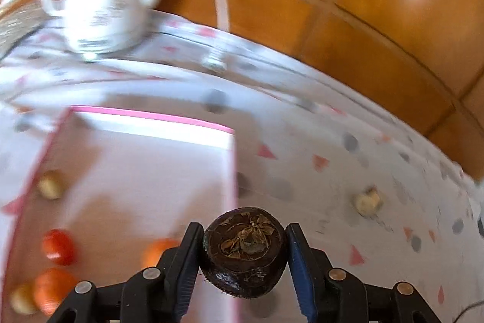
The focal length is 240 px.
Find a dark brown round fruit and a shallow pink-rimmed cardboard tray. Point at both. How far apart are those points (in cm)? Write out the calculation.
Dark brown round fruit: pixel (244, 255), depth: about 9.5 cm
Shallow pink-rimmed cardboard tray: pixel (144, 175), depth: about 21.4 cm
Gap in the image plane: about 10.1 cm
Depth gap = 21.4 - 9.5 = 11.9 cm
Total distance = sqrt(gap in the image plane^2 + depth gap^2) = sqrt(10.1^2 + 11.9^2) = 15.6 cm
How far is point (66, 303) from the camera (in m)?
0.048
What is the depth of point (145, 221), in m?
0.190
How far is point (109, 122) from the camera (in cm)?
22.2
